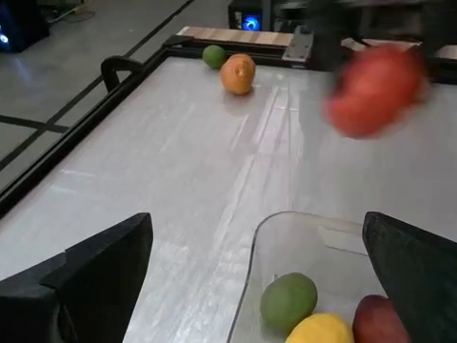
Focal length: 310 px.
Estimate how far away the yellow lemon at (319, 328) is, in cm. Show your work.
Real span ≈ 4.5 cm
Endpoints: (294, 328), (349, 328)
Span in the image = 349 - 294 = 55 px
Distance from the camera = focal length · real span / span in the image = 310 · 4.5 / 55 = 25.4 cm
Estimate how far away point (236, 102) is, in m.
0.58
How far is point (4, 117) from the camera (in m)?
2.23
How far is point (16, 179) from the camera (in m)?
0.44
